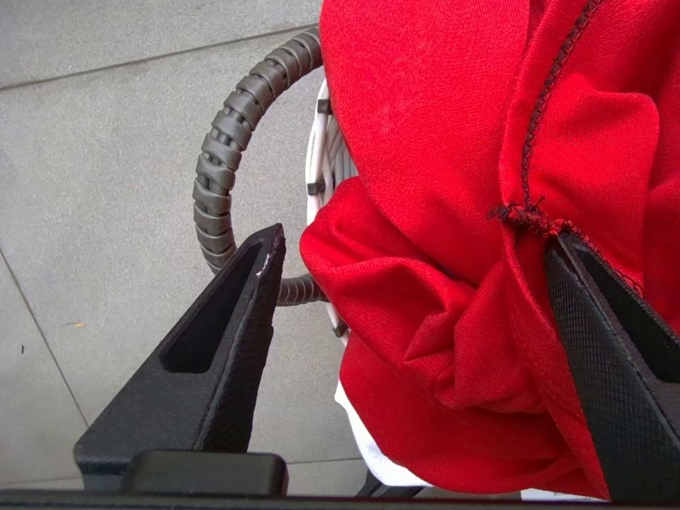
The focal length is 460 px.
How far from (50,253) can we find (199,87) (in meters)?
0.332

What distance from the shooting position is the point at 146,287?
0.687m

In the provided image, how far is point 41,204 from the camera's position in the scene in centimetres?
65.3

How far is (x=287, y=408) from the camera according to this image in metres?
0.740

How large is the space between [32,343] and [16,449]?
0.237 m

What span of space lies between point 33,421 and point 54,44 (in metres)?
0.611

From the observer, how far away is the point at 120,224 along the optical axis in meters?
0.654

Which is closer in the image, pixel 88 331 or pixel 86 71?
pixel 86 71

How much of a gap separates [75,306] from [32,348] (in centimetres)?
11.6

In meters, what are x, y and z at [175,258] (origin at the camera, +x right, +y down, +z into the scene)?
(-0.230, 0.005, 0.664)

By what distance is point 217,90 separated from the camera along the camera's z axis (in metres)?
0.569

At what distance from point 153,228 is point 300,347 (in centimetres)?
26.6

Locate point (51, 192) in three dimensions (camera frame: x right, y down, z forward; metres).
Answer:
(-0.386, -0.084, 0.645)

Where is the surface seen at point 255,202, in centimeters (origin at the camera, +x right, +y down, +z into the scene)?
(-11.1, -7.0, 61.6)

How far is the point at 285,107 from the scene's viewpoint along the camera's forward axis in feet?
1.854

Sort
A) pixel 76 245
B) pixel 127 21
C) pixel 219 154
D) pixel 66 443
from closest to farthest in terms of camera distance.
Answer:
1. pixel 219 154
2. pixel 127 21
3. pixel 76 245
4. pixel 66 443

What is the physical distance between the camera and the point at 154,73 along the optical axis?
570 millimetres

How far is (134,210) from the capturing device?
2.109 feet

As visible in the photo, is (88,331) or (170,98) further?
(88,331)

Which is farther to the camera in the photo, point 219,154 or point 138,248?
point 138,248

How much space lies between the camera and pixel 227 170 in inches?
6.08

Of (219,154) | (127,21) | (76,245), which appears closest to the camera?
(219,154)

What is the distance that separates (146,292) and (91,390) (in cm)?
22.3
